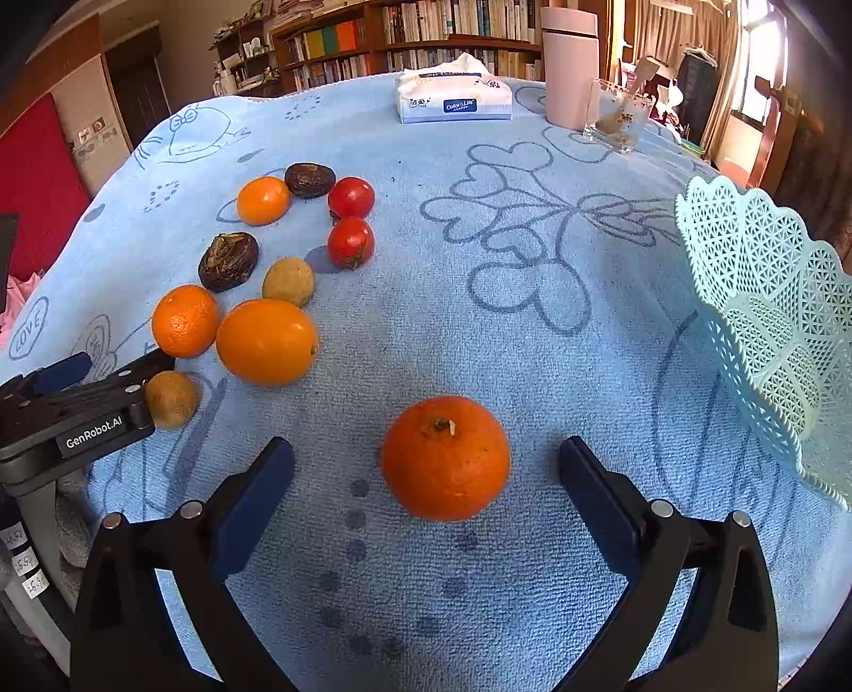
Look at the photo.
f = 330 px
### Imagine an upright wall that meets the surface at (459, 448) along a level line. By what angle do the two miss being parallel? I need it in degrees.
approximately 82 deg

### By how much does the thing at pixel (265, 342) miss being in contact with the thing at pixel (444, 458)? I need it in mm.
approximately 46 mm

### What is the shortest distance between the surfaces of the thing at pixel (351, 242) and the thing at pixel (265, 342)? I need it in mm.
approximately 46 mm

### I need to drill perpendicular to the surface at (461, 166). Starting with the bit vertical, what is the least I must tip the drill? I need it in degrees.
approximately 0 deg

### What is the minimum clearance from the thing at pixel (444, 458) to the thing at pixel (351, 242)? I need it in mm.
approximately 91 mm

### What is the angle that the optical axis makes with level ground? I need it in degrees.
approximately 57 deg

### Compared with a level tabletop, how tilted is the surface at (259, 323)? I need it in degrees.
approximately 12 deg

